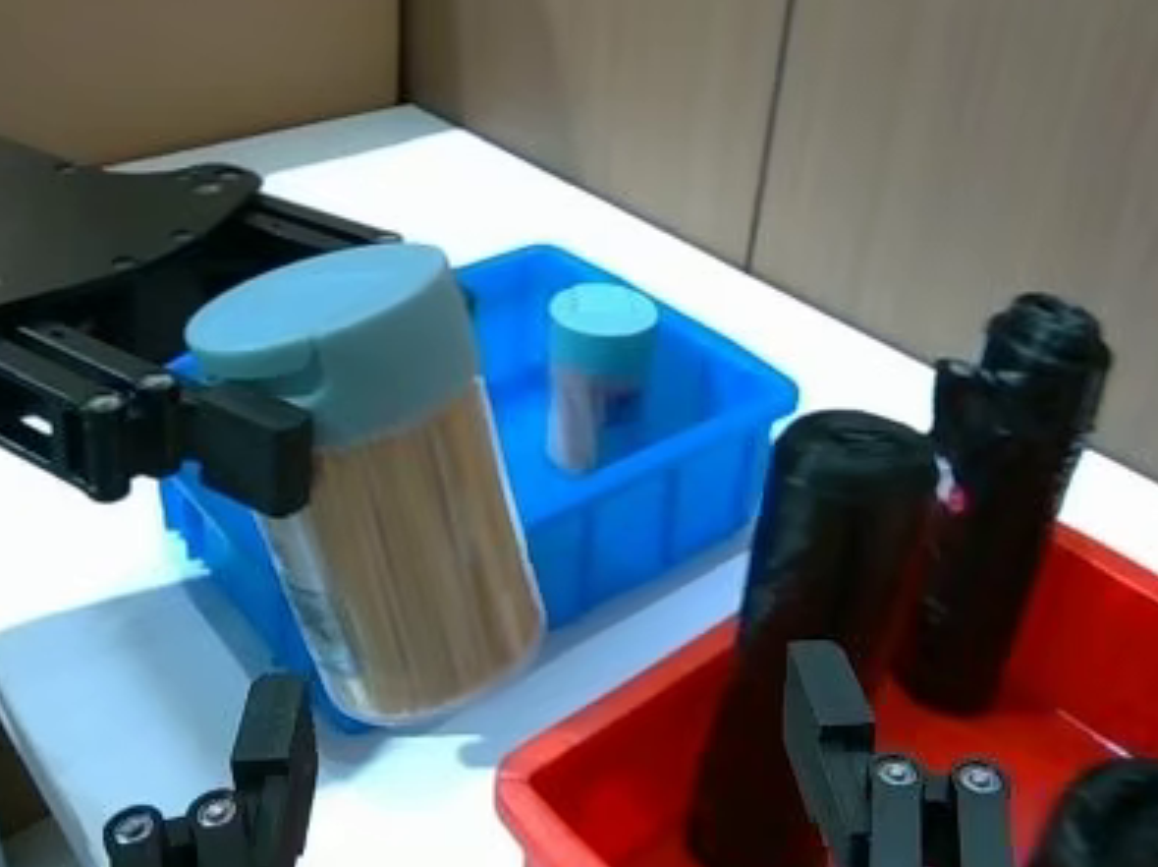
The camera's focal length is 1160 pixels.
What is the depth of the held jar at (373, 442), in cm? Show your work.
Real size ~ 8.8 cm
Edge pixels: (302, 261), (473, 695)
Size in the image = sqrt((473 - 302)**2 + (695 - 261)**2) = 466 px
Distance = focal length * real size / size in the image = 1160 * 8.8 / 466 = 21.9 cm
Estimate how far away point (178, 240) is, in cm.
22.9
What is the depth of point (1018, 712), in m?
0.434
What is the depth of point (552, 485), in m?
0.540
